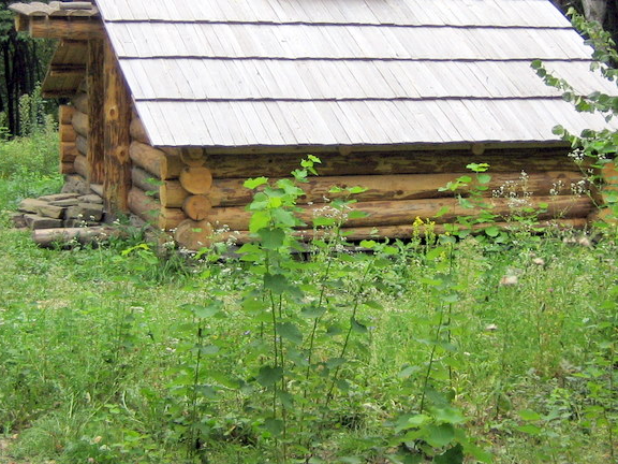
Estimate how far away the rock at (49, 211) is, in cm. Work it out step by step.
Edges: (32, 205), (65, 215)
Real span ≈ 35.9 cm
Span in the image = √((65 − 32)² + (215 − 205)²) = 34 px
Focal length ≈ 960 px
Distance from the camera = focal length × real span / span in the image = 960 × 35.9 / 34 = 1013.6 cm
